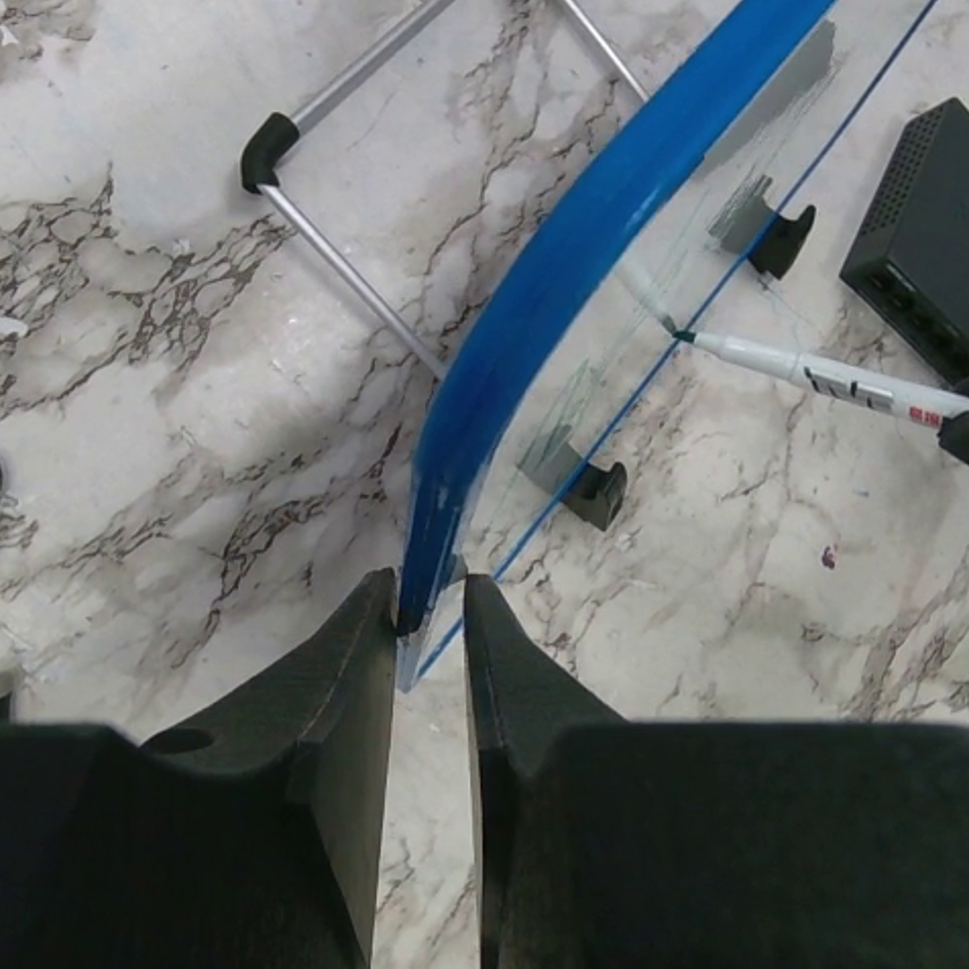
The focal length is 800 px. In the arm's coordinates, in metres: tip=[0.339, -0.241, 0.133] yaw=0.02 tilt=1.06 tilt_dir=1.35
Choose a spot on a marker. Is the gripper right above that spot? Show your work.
Marker: pixel (919, 404)
Going straight down, the gripper lands at: (304, 595)
Error right in the picture ~ 0.140 m
Error up in the picture ~ 0.049 m
Picture right, in the arm's axes = (cos(yaw), sin(yaw)) = (cos(0.02), sin(0.02)) = (1.000, 0.020)
Picture up, in the arm's axes = (-sin(yaw), cos(yaw)) = (-0.020, 1.000)
Move = error right * picture right + error up * picture up = 0.140 * (1.000, 0.020) + 0.049 * (-0.020, 1.000) = (0.139, 0.052) m
Target = tip + move = (0.339, -0.241) + (0.139, 0.052) = (0.478, -0.189) m
Length of the move = sqrt(0.139**2 + 0.052**2) = 0.148 m
Lined up (within 0.02 m)? 0.148 >= 0.02, so no
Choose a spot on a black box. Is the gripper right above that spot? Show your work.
Black box: pixel (963, 257)
Going straight down, the gripper lands at: (304, 595)
Error right in the picture ~ 0.284 m
Error up in the picture ~ 0.149 m
Picture right, in the arm's axes = (cos(yaw), sin(yaw)) = (cos(0.02), sin(0.02)) = (1.000, 0.020)
Picture up, in the arm's axes = (-sin(yaw), cos(yaw)) = (-0.020, 1.000)
Move = error right * picture right + error up * picture up = 0.284 * (1.000, 0.020) + 0.149 * (-0.020, 1.000) = (0.281, 0.155) m
Target = tip + move = (0.339, -0.241) + (0.281, 0.155) = (0.620, -0.086) m
Length of the move = sqrt(0.281**2 + 0.155**2) = 0.321 m
Lined up (within 0.02 m)? 0.321 >= 0.02, so no
